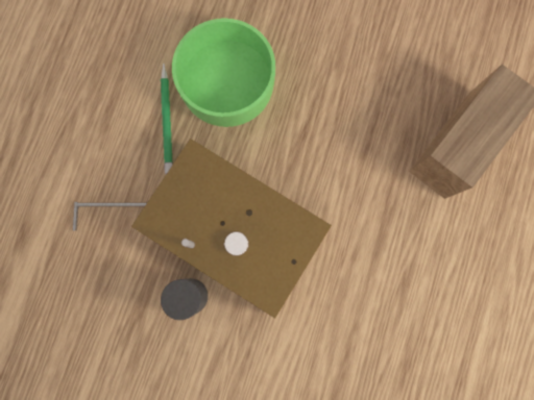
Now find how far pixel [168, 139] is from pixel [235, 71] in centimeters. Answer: 11 centimeters.
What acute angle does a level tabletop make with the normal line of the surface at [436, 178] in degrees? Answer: 0 deg.
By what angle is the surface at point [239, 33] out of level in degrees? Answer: 88 deg.
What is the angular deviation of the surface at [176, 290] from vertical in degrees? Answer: 90 deg.
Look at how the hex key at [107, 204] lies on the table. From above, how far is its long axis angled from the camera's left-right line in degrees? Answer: 0 deg.
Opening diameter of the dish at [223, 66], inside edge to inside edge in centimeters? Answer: 10 centimeters.
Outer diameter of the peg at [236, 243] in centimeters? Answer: 2 centimeters.
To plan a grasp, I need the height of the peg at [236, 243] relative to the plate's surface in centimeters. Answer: 1 centimeter.
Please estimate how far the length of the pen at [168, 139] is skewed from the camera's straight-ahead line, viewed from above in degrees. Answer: 5 deg.
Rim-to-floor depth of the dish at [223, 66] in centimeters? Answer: 4 centimeters.
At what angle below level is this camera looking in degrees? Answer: 82 deg.
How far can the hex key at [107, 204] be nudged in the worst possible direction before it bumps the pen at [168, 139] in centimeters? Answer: 3 centimeters.
